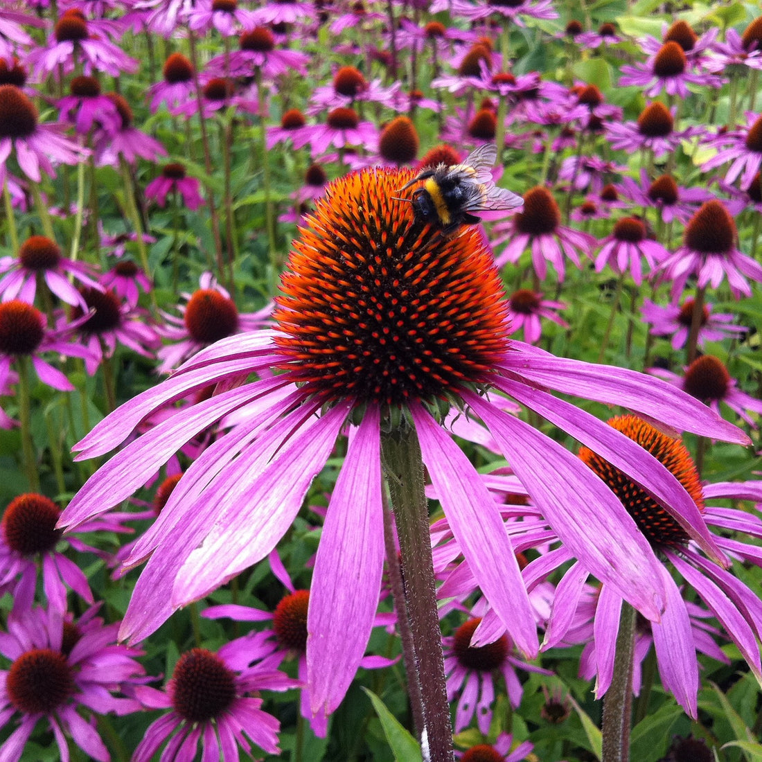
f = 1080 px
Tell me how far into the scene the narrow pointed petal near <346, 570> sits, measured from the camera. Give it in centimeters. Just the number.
13.7
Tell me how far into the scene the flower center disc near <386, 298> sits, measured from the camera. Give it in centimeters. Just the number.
16.7
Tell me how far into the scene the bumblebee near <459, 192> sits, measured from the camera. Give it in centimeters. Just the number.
17.4
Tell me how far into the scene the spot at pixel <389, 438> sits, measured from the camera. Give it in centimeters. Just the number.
15.9
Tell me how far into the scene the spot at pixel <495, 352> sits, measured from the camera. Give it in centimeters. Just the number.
17.0
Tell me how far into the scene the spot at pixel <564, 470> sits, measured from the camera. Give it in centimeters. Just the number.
14.9
